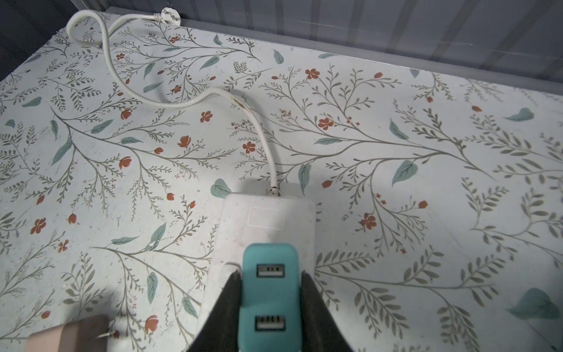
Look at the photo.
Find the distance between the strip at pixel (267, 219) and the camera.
15.9 cm
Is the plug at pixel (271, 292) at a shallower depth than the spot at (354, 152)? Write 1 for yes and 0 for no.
1
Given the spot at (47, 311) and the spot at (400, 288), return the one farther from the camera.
the spot at (47, 311)
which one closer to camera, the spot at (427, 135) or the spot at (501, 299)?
the spot at (501, 299)
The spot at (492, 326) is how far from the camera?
13.9 cm
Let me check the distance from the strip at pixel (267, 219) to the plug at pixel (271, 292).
7.7 cm
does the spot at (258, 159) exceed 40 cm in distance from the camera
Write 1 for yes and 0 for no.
0
